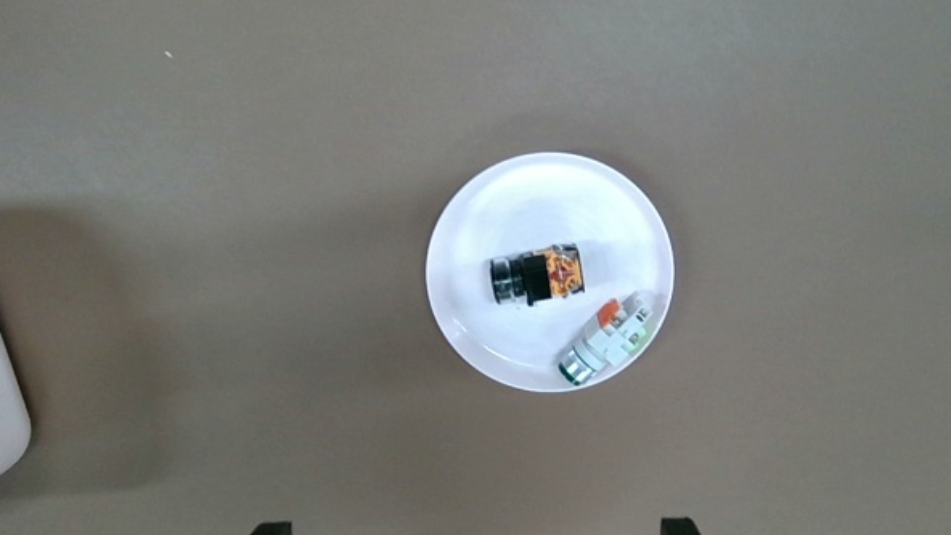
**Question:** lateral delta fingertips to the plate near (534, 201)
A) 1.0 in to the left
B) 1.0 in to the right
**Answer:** B)

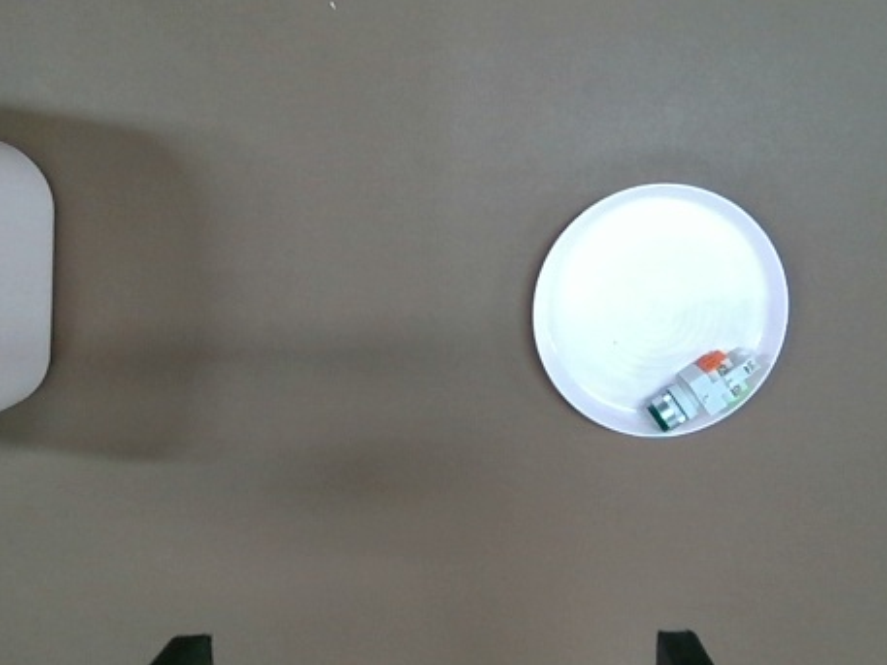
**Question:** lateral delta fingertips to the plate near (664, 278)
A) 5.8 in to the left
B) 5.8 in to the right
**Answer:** B)

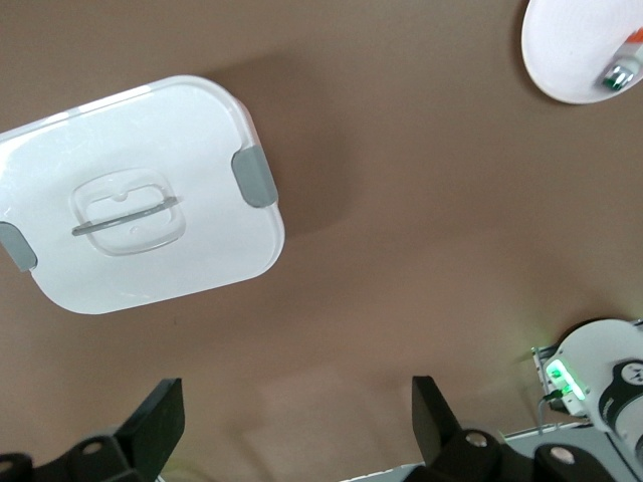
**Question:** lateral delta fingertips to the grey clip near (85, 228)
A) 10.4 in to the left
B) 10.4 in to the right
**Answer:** A)

